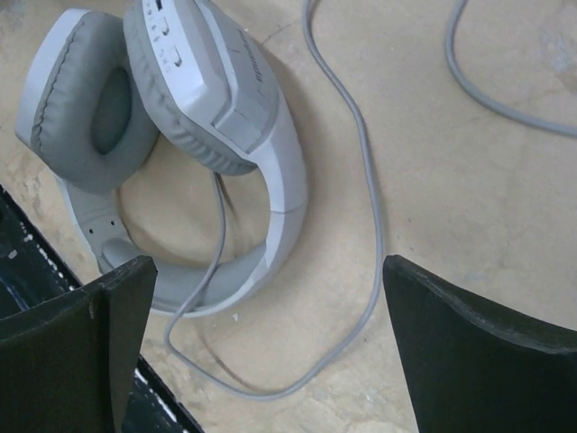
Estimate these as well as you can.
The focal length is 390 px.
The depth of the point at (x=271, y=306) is 287 millimeters.
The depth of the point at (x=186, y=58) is 188 millimeters.
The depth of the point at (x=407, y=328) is 123 millimeters.
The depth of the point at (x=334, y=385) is 274 millimeters.
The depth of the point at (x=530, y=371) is 66 millimeters.
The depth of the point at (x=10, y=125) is 369 millimeters.
